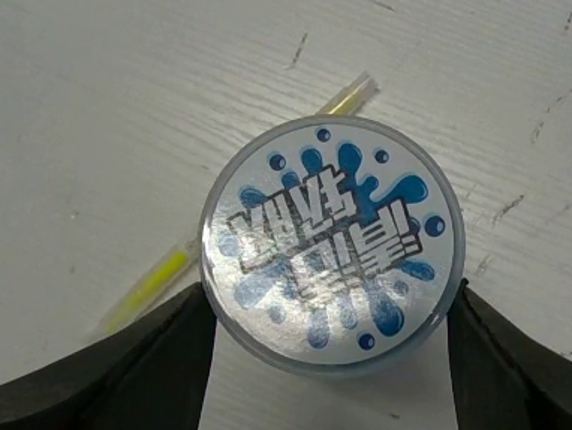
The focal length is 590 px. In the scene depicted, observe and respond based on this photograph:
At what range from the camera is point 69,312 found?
247 millimetres

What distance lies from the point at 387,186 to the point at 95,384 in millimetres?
78

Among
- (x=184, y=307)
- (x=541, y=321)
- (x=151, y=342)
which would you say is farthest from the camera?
(x=541, y=321)

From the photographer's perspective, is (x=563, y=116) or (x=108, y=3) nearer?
(x=563, y=116)

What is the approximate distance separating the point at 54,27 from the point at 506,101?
7.58 inches

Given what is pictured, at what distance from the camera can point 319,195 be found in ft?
0.457

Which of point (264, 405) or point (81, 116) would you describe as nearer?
point (264, 405)

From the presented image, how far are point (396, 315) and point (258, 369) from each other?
11.1 centimetres

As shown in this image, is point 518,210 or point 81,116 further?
point 81,116

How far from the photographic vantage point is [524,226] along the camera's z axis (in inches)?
8.62

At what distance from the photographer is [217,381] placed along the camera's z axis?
233mm

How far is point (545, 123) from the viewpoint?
0.222 metres

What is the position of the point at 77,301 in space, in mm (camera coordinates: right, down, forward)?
(-84, 36, 247)

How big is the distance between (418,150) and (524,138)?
0.108 meters

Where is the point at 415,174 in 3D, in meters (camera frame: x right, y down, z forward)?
(0.031, -0.009, 0.136)

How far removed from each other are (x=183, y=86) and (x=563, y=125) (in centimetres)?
15.5

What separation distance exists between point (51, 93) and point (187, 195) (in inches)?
2.94

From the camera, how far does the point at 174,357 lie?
0.118 m

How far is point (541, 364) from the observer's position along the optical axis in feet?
0.291

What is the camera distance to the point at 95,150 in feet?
0.835

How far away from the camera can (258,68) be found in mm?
246

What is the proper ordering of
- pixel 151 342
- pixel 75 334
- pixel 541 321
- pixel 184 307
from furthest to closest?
pixel 75 334
pixel 541 321
pixel 184 307
pixel 151 342

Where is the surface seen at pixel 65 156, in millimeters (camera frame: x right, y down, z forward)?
(-91, -24, 256)
